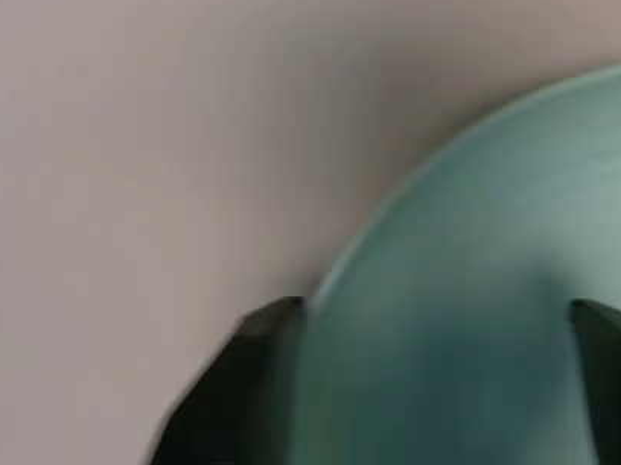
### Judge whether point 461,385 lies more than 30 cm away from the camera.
Nope.

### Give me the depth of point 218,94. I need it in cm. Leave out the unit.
15.2

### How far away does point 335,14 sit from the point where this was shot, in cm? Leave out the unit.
14.9

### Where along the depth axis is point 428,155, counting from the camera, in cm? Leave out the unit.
14.0

